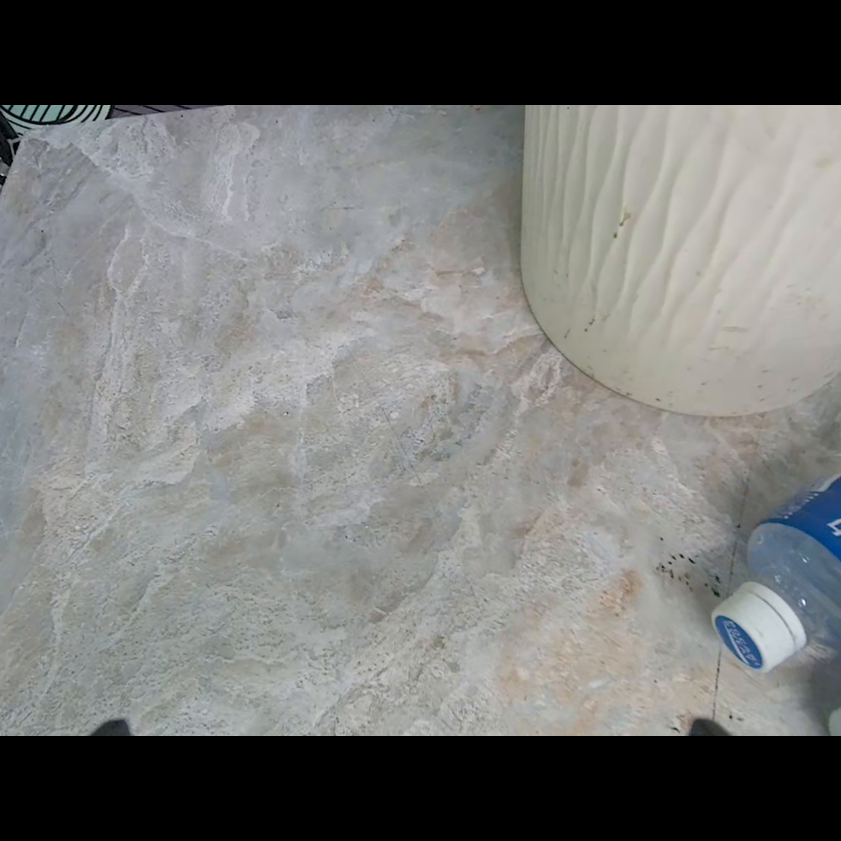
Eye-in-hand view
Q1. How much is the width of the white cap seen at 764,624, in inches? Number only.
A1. 1.2

